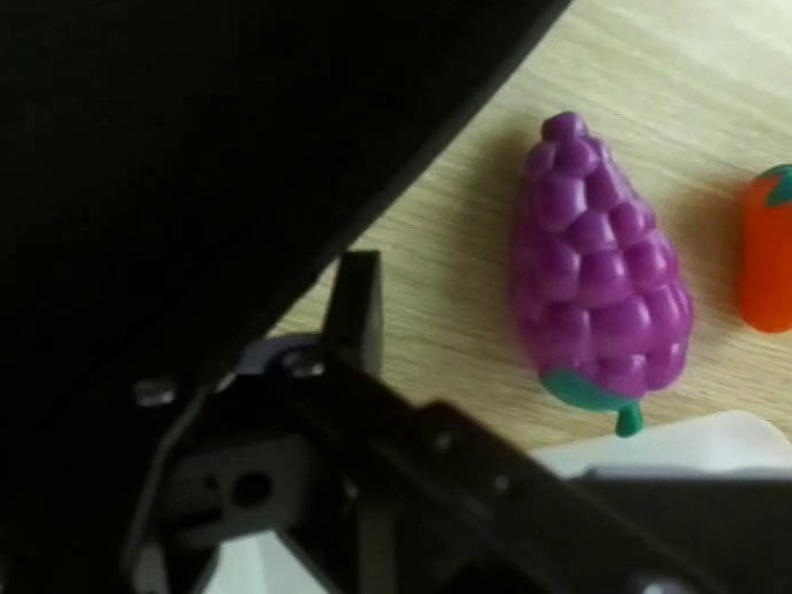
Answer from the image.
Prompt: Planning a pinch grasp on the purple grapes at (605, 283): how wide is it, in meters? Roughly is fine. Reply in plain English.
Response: The true width of the purple grapes at (605, 283) is 0.04 m.

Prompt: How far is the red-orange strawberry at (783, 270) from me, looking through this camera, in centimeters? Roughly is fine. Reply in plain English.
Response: In this image, the depth of the red-orange strawberry at (783, 270) is roughly 24 cm.

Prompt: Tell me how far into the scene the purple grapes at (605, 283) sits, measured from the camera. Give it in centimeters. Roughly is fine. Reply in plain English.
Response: From the lens, the purple grapes at (605, 283) is about 20 cm away.

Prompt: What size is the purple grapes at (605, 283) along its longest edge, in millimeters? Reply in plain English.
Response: Based on the photo, the length of the purple grapes at (605, 283) is estimated at 65 mm.

